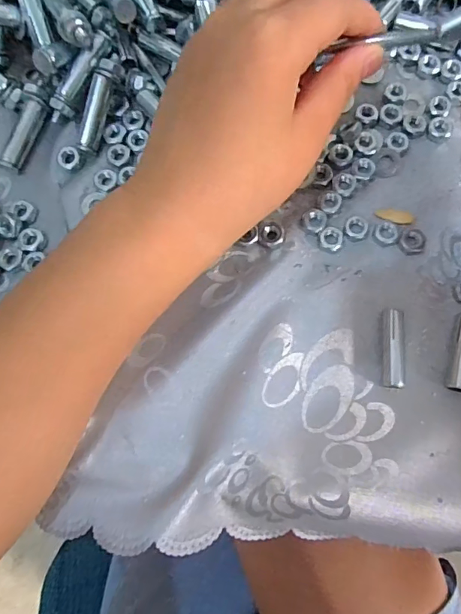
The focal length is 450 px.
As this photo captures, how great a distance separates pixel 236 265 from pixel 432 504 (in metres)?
0.155

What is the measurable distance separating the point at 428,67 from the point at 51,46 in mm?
215

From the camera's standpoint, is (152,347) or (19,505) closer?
(19,505)

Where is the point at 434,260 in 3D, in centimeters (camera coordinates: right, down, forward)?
(11.1, -2.5, 23.7)

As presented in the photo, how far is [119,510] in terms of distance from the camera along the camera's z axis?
0.753ft

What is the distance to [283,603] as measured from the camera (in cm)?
30.1

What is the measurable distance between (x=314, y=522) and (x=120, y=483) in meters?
0.098

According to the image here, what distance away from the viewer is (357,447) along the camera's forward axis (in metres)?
0.217

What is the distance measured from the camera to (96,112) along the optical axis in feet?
0.864

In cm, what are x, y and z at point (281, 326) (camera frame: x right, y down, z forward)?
(2.7, 1.1, 23.4)

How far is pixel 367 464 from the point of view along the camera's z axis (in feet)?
0.702

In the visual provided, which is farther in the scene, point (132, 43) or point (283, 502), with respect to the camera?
point (132, 43)

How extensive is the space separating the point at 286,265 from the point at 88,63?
15.9cm

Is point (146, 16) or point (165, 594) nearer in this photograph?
point (146, 16)

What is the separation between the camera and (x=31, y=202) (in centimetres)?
26.7

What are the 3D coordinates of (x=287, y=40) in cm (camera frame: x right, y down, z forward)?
(2.1, -9.5, 16.3)

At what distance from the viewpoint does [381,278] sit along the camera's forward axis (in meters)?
0.236

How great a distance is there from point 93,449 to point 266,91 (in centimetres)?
18.2

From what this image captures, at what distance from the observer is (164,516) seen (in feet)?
0.728

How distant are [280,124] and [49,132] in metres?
0.160

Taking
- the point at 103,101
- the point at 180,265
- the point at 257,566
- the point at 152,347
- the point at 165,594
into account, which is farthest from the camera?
the point at 165,594

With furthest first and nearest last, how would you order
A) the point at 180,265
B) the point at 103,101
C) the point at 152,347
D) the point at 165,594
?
the point at 165,594 → the point at 103,101 → the point at 152,347 → the point at 180,265

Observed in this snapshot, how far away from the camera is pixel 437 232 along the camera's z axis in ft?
0.791
